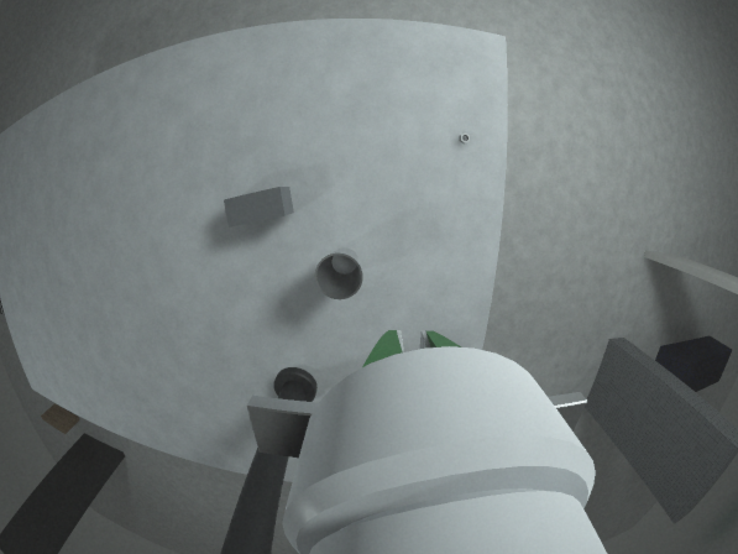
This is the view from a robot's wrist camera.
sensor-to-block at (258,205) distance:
44.6 cm
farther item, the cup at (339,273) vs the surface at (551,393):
The surface at (551,393)
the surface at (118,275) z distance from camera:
54.3 cm
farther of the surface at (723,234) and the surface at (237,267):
The surface at (723,234)
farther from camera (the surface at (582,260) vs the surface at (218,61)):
The surface at (582,260)
